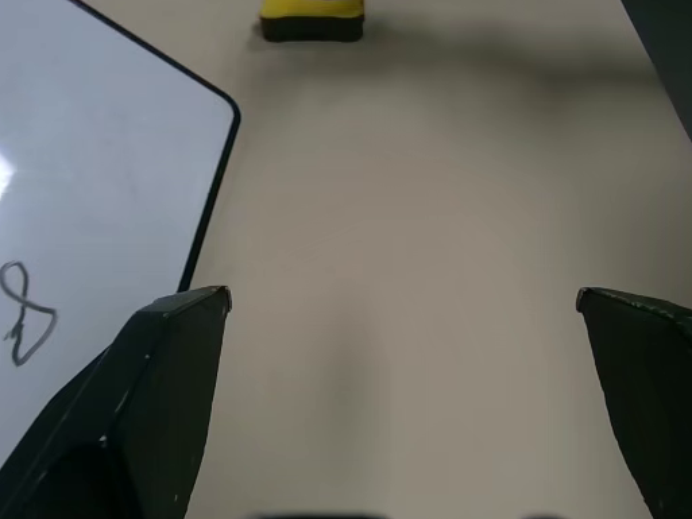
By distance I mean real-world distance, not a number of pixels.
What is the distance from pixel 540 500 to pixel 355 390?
0.08 meters

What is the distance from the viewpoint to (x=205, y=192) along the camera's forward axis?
24.9 centimetres

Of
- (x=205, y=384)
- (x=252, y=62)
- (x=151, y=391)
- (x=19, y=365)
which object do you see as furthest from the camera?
(x=252, y=62)

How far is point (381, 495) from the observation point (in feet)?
0.64

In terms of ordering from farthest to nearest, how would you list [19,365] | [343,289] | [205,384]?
[343,289]
[19,365]
[205,384]

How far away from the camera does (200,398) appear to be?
87 mm

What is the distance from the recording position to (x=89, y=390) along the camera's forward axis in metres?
0.06

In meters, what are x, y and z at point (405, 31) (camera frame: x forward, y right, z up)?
(0.352, 0.039, 0.151)

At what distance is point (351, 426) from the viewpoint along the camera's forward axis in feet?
0.69

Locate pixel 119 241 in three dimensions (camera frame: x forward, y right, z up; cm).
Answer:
(21.2, -8.9, 0.7)

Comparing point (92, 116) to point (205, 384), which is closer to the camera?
point (205, 384)

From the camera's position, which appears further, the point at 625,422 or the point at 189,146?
the point at 189,146

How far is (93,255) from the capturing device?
0.20 meters

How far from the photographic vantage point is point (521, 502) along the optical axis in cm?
19.3

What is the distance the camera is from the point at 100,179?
0.22m

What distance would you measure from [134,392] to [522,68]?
0.33m

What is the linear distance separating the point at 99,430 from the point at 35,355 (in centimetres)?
14.1

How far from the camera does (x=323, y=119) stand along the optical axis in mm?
303

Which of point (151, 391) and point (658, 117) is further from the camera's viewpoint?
point (658, 117)

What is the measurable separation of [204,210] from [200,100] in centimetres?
6.6

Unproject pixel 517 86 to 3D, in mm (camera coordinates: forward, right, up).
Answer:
(324, 105, 106)

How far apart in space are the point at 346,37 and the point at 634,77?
0.607 ft
